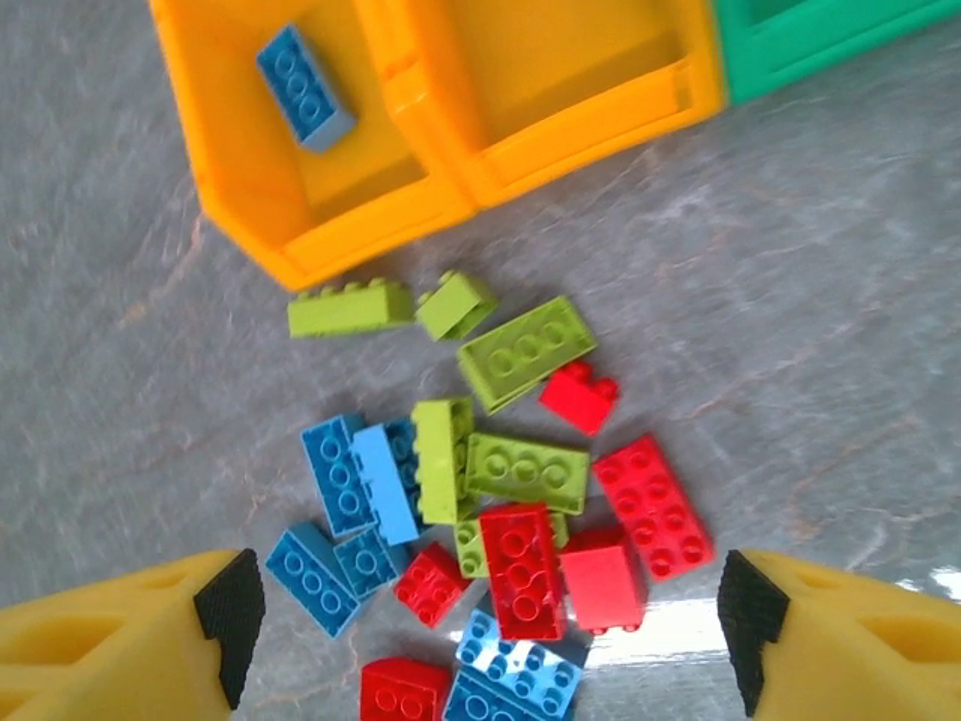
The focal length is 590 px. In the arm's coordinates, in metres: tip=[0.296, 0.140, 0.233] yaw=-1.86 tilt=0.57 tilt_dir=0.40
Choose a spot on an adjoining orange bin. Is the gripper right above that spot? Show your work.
Adjoining orange bin: at (521, 90)
Spot straight below the gripper: (652, 415)
Gap right in the image ≈ -0.066 m
Gap up in the image ≈ 0.169 m
Image right, in the arm's axes = (cos(yaw), sin(yaw)) = (cos(-1.86), sin(-1.86)) = (-0.285, -0.958)
Image up, in the arm's axes = (-sin(yaw), cos(yaw)) = (0.958, -0.285)
Move = gap right · image right + gap up · image up = -0.066 · (-0.285, -0.958) + 0.169 · (0.958, -0.285) = (0.181, 0.015) m
Target = tip + move = (0.296, 0.140) + (0.181, 0.015) = (0.477, 0.155) m
Length of the move = √(0.181² + 0.015²) = 0.182 m
Lined up (within 0.02 m)? 0.182 ≥ 0.02, so no
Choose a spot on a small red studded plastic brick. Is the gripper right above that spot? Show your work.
Small red studded plastic brick: at (658, 518)
Spot straight below the gripper: (652, 415)
Gap right in the image ≈ 0.006 m
Gap up in the image ≈ -0.047 m
Image right, in the arm's axes = (cos(yaw), sin(yaw)) = (cos(-1.86), sin(-1.86)) = (-0.285, -0.958)
Image up, in the arm's axes = (-sin(yaw), cos(yaw)) = (0.958, -0.285)
Move = gap right · image right + gap up · image up = 0.006 · (-0.285, -0.958) + (-0.047) · (0.958, -0.285) = (-0.047, 0.008) m
Target = tip + move = (0.296, 0.140) + (-0.047, 0.008) = (0.249, 0.148) m
Length of the move = √((-0.047)² + 0.008²) = 0.048 m
Lined up (within 0.02 m)? 0.048 ≥ 0.02, so no
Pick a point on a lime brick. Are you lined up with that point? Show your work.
Lime brick: at (505, 361)
Spot straight below the gripper: (652, 415)
Gap right in the image ≈ -0.065 m
Gap up in the image ≈ 0.028 m
Image right, in the arm's axes = (cos(yaw), sin(yaw)) = (cos(-1.86), sin(-1.86)) = (-0.285, -0.958)
Image up, in the arm's axes = (-sin(yaw), cos(yaw)) = (0.958, -0.285)
Move = gap right · image right + gap up · image up = -0.065 · (-0.285, -0.958) + 0.028 · (0.958, -0.285) = (0.045, 0.054) m
Target = tip + move = (0.296, 0.140) + (0.045, 0.054) = (0.341, 0.194) m
Length of the move = √(0.045² + 0.054²) = 0.070 m
Lined up (within 0.02 m)? 0.070 ≥ 0.02, so no
